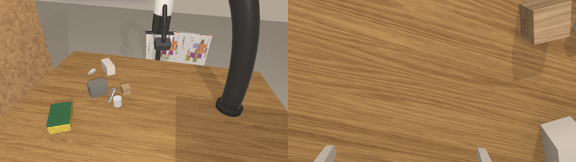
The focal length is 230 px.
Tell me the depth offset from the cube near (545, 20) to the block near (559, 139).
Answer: around 6.9 centimeters
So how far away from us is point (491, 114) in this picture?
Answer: around 27.1 centimeters
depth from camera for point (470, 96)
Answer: around 25.7 centimeters
